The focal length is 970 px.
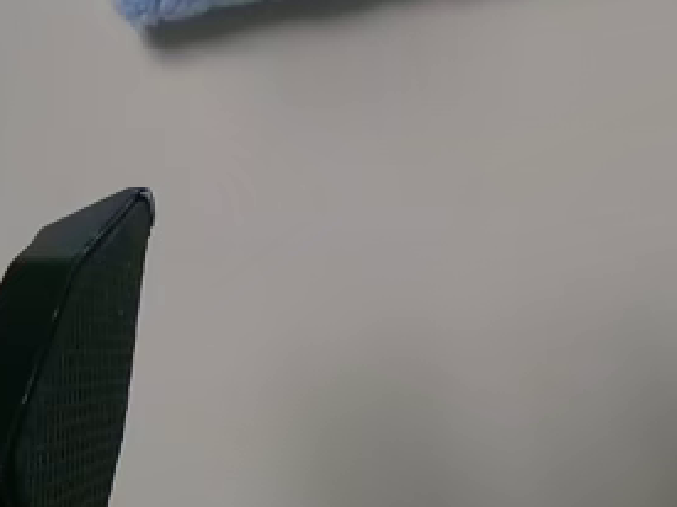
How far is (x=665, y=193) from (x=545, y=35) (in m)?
0.049

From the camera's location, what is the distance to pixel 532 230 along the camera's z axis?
235mm

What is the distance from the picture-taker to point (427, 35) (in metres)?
0.237

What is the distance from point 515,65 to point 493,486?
101 millimetres

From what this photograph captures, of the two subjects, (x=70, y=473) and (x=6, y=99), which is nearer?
(x=70, y=473)

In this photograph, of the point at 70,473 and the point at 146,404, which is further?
the point at 146,404

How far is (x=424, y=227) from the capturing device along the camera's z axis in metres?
0.235

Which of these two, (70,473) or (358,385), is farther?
(358,385)

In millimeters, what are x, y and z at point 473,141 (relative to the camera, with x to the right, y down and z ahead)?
(33, -28, 236)

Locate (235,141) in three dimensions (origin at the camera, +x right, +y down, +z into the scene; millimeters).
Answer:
(-25, -28, 236)

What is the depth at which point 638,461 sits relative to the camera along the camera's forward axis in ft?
0.767

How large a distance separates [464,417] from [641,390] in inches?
1.69

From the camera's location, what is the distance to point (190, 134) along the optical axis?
9.30 inches

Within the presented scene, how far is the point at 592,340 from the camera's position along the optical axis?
0.235 m

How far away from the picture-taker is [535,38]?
0.778ft

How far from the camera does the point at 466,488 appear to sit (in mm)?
233

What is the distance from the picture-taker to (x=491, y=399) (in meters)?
0.234

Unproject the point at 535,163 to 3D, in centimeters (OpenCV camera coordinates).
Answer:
(4.8, -2.2, 23.6)

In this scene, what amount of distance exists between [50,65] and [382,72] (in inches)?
3.24

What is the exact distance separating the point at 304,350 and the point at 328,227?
0.097 feet
